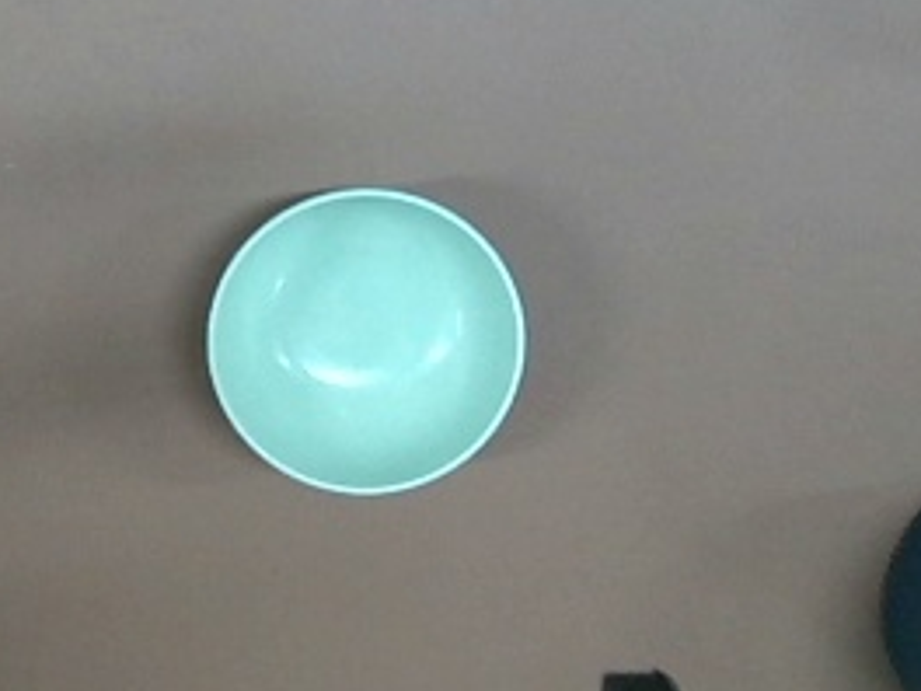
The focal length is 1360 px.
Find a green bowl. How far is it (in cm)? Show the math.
Location: (364, 343)
Opposite edges: (229, 272), (507, 411)
Size in pixels = sqrt((507 - 229)^2 + (411 - 272)^2) = 311 px
True size: about 13.8 cm
Distance = focal length * true size / size in pixels = 1360 * 13.8 / 311 = 60.3 cm
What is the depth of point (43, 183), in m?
0.617
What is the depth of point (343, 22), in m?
0.598
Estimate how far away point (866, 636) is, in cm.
65.3
